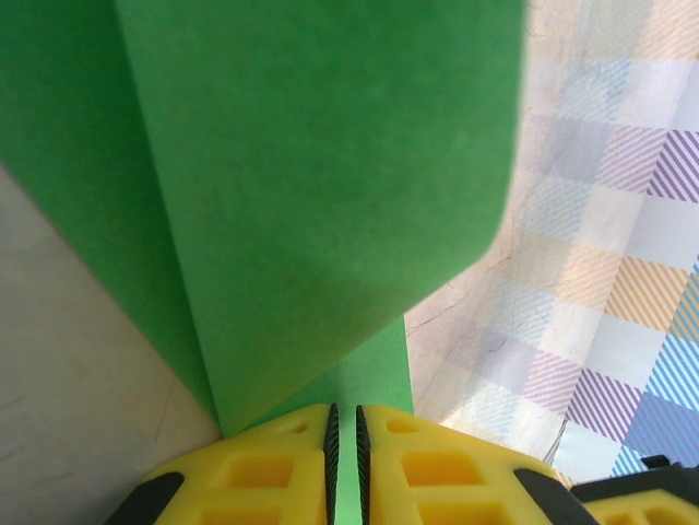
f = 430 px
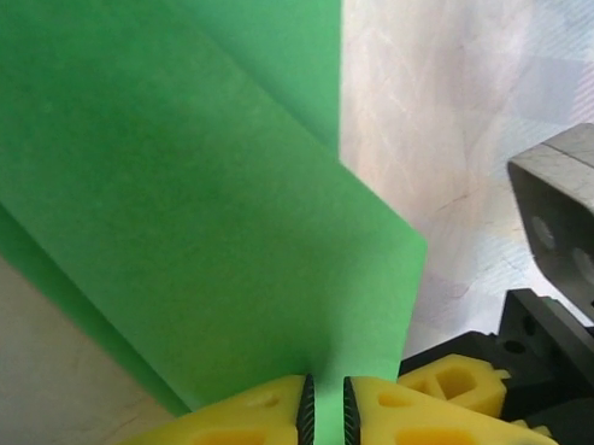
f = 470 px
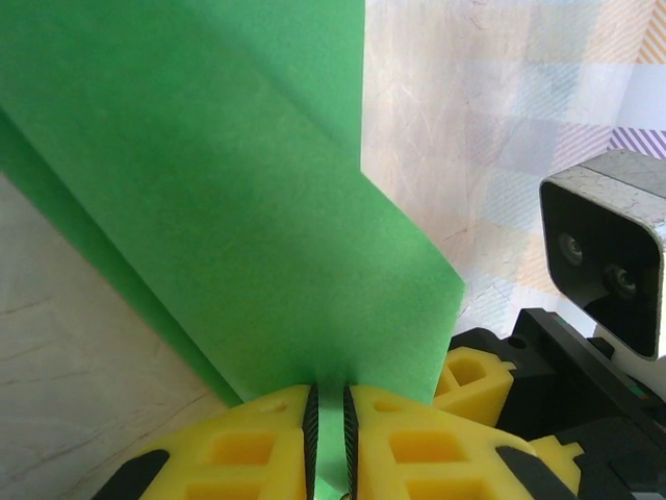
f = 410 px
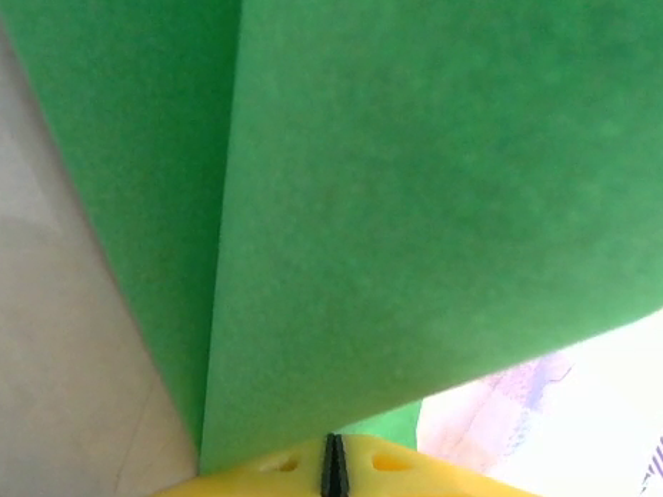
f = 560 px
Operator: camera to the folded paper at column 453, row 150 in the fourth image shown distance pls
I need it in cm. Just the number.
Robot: 5
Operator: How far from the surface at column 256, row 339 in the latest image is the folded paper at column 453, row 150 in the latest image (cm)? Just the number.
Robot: 3
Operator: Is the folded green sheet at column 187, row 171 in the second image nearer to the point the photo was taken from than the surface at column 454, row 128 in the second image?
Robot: yes
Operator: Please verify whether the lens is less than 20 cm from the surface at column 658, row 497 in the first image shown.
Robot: yes
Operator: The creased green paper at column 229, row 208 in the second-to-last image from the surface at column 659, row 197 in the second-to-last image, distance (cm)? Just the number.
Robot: 10
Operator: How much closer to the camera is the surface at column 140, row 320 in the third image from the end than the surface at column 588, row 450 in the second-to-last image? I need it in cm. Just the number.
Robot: 3
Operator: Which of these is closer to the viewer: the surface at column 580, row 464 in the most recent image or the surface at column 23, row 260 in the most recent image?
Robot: surface at column 23, row 260 in the most recent image
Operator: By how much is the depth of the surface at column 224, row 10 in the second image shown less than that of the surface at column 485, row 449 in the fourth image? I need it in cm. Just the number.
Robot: 9
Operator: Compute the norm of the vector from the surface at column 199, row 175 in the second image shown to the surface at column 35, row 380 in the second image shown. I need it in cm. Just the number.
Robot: 4
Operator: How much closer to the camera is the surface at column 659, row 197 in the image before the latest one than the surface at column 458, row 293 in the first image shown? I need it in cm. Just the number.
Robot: 5
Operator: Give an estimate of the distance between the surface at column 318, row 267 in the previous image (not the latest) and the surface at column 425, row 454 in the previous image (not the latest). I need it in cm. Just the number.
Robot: 4
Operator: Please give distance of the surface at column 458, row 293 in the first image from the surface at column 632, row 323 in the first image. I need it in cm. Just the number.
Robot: 58
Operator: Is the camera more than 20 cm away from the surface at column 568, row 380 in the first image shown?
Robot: yes
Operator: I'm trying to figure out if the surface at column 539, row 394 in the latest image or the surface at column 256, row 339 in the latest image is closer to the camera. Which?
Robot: surface at column 256, row 339 in the latest image
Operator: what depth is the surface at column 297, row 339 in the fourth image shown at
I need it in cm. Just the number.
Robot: 6
